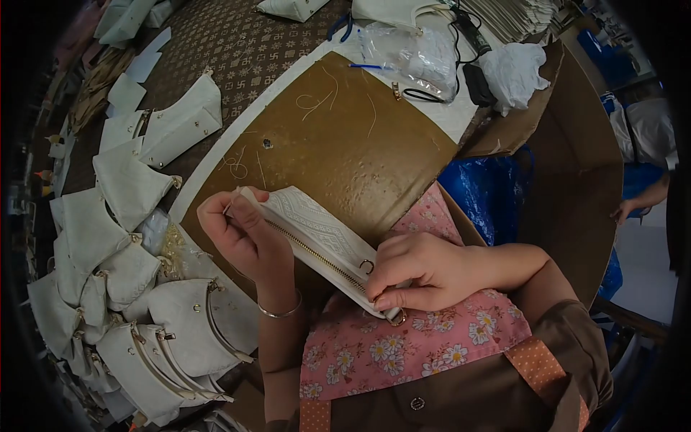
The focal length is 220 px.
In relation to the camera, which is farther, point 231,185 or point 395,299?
point 231,185

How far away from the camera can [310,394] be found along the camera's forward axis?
16.4cm

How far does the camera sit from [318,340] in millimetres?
236

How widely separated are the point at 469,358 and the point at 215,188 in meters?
0.446

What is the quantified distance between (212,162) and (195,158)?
5.0 centimetres

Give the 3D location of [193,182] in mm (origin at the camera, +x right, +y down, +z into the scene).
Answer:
(-305, -73, 356)

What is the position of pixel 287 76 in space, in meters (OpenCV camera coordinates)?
(-0.120, -0.284, 0.359)

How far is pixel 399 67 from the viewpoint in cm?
35.1

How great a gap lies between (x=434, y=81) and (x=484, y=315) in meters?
0.416

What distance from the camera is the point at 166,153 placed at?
321 millimetres

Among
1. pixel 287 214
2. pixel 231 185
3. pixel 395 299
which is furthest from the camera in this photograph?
pixel 231 185

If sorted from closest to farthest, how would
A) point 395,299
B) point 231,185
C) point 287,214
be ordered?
point 395,299 < point 287,214 < point 231,185

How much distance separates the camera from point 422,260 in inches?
6.97

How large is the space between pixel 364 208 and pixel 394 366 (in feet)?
0.829

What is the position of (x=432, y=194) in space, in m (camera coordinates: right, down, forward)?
(0.193, -0.058, 0.480)

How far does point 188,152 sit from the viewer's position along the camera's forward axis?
355 mm

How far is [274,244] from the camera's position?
0.594 ft

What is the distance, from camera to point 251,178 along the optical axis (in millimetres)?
357

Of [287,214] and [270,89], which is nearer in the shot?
[287,214]

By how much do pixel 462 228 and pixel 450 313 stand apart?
0.413 m

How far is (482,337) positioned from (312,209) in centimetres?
25.1

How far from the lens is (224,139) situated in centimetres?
35.7

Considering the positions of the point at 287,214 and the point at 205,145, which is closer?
the point at 287,214
